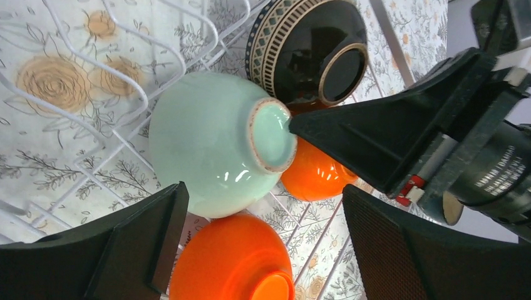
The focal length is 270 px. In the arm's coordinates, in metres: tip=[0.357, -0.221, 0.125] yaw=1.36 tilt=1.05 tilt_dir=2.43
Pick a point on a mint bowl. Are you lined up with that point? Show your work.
Mint bowl: pixel (212, 140)
Where the gripper would land if lowered vertically: (230, 181)
Offset right in the picture ≈ -0.011 m
Offset up in the picture ≈ 0.026 m
Picture right, in the arm's axes = (cos(yaw), sin(yaw)) = (cos(1.36), sin(1.36)) = (0.209, 0.978)
Picture up, in the arm's axes = (-sin(yaw), cos(yaw)) = (-0.978, 0.209)
Move = offset right · picture right + offset up · picture up = -0.011 · (0.209, 0.978) + 0.026 · (-0.978, 0.209) = (-0.028, -0.005) m
Target = tip + move = (0.357, -0.221) + (-0.028, -0.005) = (0.329, -0.226) m
Length of the move = √((-0.028)² + (-0.005)²) = 0.028 m
Lined up (within 0.02 m)? 0.028 ≥ 0.02, so no
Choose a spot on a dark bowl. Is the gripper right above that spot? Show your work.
Dark bowl: pixel (300, 44)
Where the gripper would land if lowered vertically: (230, 181)
Offset right in the picture ≈ 0.048 m
Offset up in the picture ≈ 0.096 m
Picture right, in the arm's axes = (cos(yaw), sin(yaw)) = (cos(1.36), sin(1.36)) = (0.209, 0.978)
Picture up, in the arm's axes = (-sin(yaw), cos(yaw)) = (-0.978, 0.209)
Move = offset right · picture right + offset up · picture up = 0.048 · (0.209, 0.978) + 0.096 · (-0.978, 0.209) = (-0.084, 0.067) m
Target = tip + move = (0.357, -0.221) + (-0.084, 0.067) = (0.273, -0.154) m
Length of the move = √((-0.084)² + 0.067²) = 0.107 m
Lined up (within 0.02 m)? 0.107 ≥ 0.02, so no
